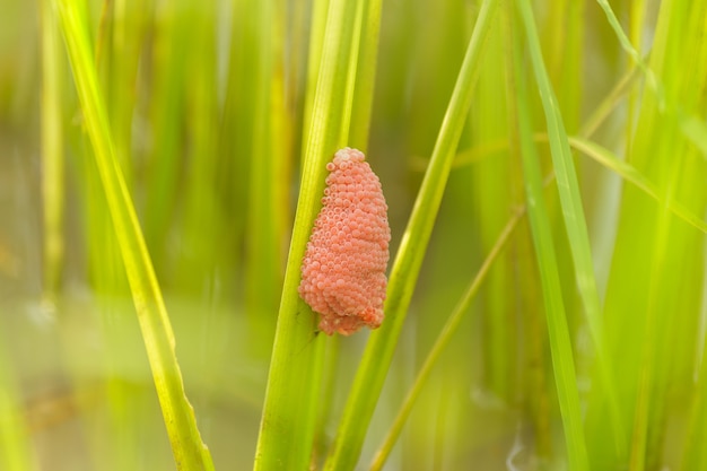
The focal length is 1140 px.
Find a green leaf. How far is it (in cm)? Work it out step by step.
Position in the image: (549, 261)
Opposite edges: (518, 3), (576, 468)
Apparent size = √((576 - 518)² + (468 - 3)²) = 469 px
Real size ≈ 12.4 cm
Depth = focal length × real size / apparent size = 1140 × 12.4 / 469 = 30.1 cm
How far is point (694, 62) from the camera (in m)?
0.32
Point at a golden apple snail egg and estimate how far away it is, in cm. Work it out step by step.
Position in the image: (347, 249)
Opposite edges: (342, 332), (354, 149)
Apparent size = √((354 - 342)² + (332 - 149)²) = 183 px
Real size ≈ 4.6 cm
Depth = focal length × real size / apparent size = 1140 × 4.6 / 183 = 28.7 cm
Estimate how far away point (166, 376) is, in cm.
31.0
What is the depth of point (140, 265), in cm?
31.2
